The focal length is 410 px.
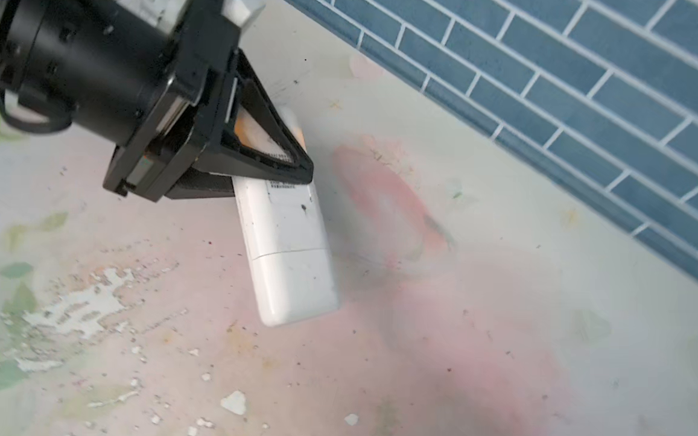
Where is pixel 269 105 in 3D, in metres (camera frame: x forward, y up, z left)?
(0.235, 0.059, 0.046)

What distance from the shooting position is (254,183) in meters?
0.227

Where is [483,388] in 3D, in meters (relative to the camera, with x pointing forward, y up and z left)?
(0.390, -0.151, -0.125)

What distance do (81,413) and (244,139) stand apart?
245 millimetres

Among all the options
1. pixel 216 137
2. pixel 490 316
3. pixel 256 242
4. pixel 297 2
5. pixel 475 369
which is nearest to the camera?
pixel 216 137

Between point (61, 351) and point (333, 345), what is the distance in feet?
0.762

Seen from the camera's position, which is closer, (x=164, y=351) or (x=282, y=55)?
(x=164, y=351)

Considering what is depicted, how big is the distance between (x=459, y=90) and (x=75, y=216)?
0.518 metres

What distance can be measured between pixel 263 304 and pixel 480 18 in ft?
1.580

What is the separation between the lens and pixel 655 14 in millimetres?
451

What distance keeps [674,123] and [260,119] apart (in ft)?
1.572

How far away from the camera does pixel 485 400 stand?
0.383 m

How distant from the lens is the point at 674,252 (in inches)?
22.30

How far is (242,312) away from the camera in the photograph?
1.212 feet

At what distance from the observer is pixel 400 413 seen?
35.6 centimetres

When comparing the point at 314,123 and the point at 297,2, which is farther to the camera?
the point at 297,2

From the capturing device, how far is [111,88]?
0.173 metres

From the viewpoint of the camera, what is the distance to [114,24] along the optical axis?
0.172m

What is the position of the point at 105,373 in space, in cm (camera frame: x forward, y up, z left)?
(31.1, -12.0, 20.1)

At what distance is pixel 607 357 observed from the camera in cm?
44.4

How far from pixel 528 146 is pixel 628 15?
178 mm

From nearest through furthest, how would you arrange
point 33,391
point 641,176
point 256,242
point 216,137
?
point 216,137 < point 256,242 < point 33,391 < point 641,176

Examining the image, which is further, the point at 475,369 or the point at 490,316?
the point at 490,316
